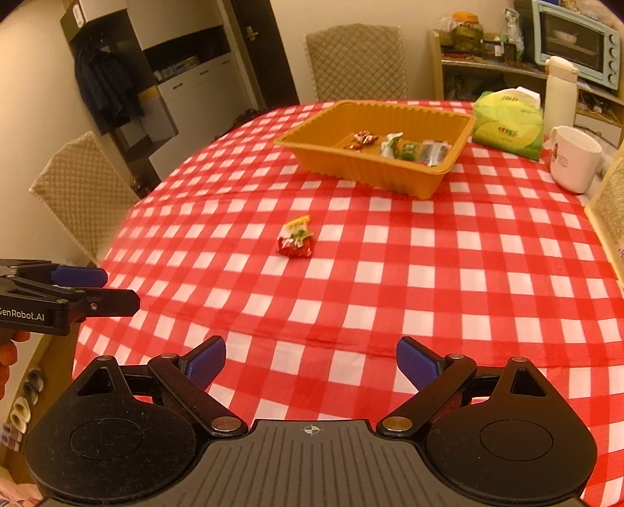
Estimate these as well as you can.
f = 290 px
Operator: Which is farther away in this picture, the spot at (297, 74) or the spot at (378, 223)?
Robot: spot at (297, 74)
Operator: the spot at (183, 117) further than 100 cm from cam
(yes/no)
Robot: Yes.
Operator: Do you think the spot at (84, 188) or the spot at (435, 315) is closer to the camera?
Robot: spot at (435, 315)
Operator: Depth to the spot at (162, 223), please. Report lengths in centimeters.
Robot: 47.2
